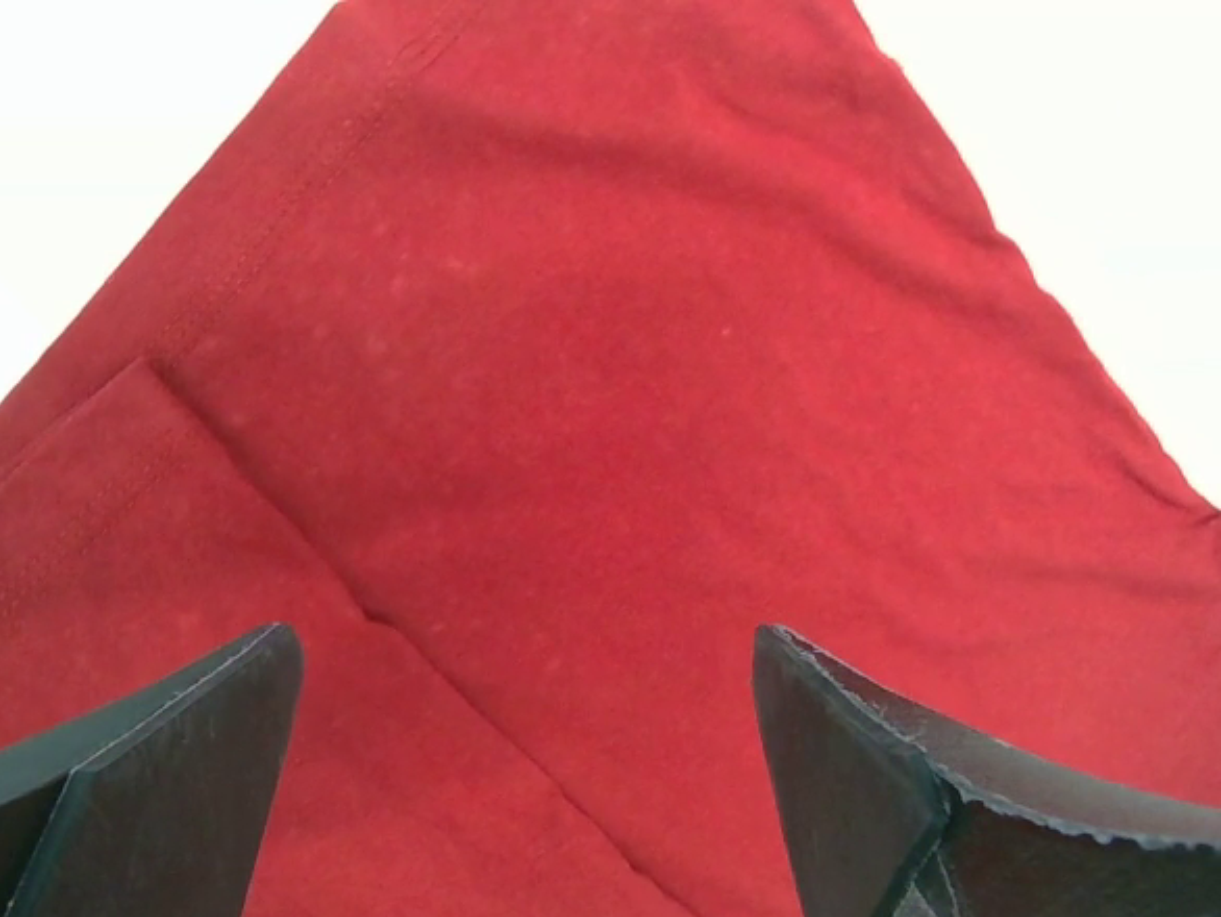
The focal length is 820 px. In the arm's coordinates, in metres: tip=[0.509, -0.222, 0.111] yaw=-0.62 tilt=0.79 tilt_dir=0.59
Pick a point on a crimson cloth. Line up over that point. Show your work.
Crimson cloth: pixel (576, 342)
Spot straight below the gripper: (428, 556)
Error right in the image ≈ 0.045 m
Error up in the image ≈ 0.061 m
Image right, in the arm's axes = (cos(yaw), sin(yaw)) = (cos(-0.62), sin(-0.62)) = (0.814, -0.581)
Image up, in the arm's axes = (-sin(yaw), cos(yaw)) = (0.581, 0.814)
Move = error right * image right + error up * image up = 0.045 * (0.814, -0.581) + 0.061 * (0.581, 0.814) = (0.072, 0.024) m
New position = tip + move = (0.509, -0.222) + (0.072, 0.024) = (0.581, -0.198) m
Distance to move = sqrt(0.072^2 + 0.024^2) = 0.076 m
Lined up before moving (within 0.02 m)? 0.076 >= 0.02, so no
